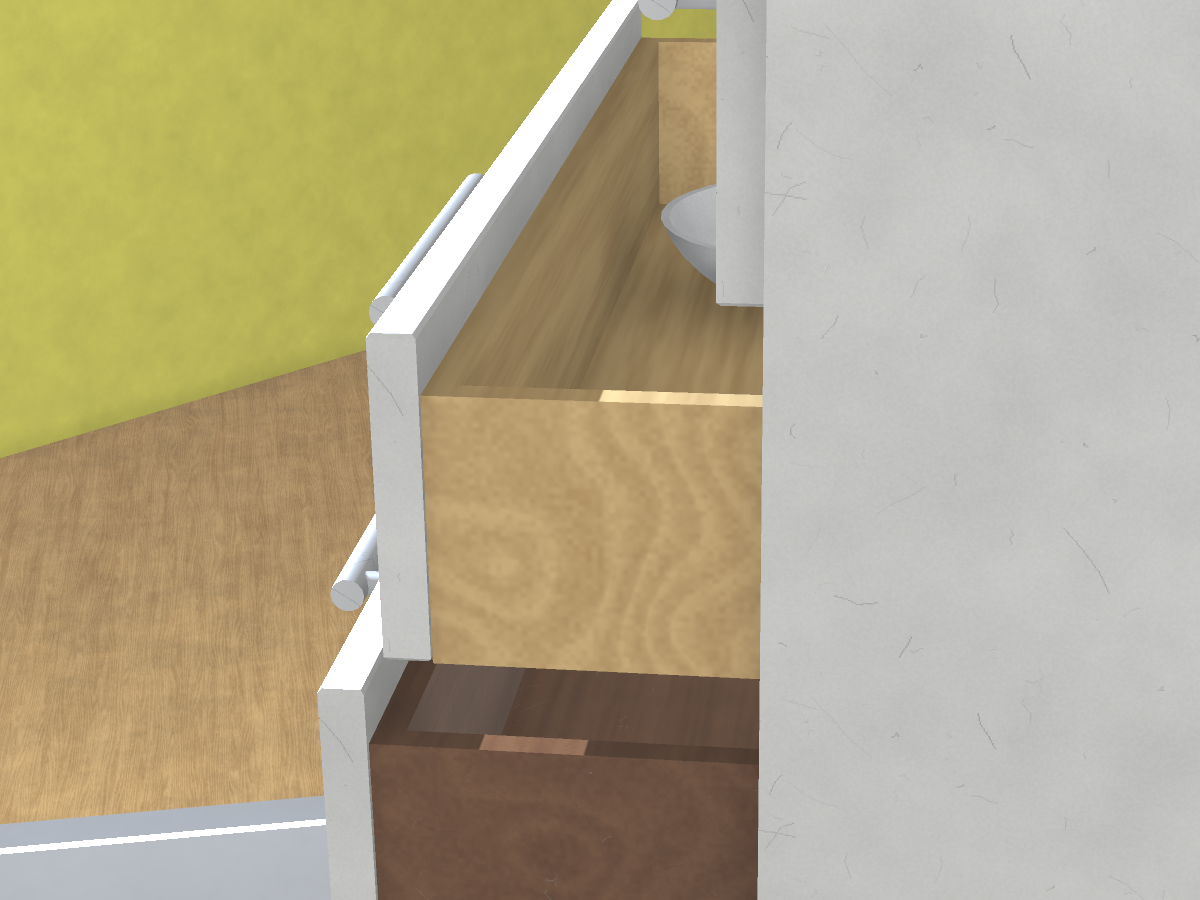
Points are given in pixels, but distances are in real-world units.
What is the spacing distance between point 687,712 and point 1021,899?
0.641 feet

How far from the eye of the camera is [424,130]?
13.252ft

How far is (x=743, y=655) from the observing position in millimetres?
558

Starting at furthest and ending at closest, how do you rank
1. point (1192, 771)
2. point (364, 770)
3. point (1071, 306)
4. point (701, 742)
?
point (701, 742), point (364, 770), point (1192, 771), point (1071, 306)

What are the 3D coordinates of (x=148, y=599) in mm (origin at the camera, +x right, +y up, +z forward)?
(-612, -203, 3113)

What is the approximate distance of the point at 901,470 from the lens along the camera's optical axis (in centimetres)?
52.3

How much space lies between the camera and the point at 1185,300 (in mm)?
500

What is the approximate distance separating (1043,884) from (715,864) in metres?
0.082

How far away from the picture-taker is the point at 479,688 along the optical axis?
2.255ft

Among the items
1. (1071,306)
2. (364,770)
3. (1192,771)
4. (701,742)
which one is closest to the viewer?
(1071,306)

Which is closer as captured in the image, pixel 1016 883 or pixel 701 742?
pixel 1016 883

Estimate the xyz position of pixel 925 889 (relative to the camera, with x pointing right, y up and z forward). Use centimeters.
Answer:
(8.0, -10.8, 56.2)

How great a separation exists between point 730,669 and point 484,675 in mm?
151

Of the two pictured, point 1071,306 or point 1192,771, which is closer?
point 1071,306

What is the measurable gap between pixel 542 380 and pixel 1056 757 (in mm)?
202

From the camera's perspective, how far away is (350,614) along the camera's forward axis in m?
3.059

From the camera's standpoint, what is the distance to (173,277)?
12.309 ft

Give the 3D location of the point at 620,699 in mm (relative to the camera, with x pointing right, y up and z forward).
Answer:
(7, -81, 748)

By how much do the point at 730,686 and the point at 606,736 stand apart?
0.052 meters

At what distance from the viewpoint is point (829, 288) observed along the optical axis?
51.0 cm

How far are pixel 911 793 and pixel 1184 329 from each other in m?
0.131

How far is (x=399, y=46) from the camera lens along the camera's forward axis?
12.969 ft
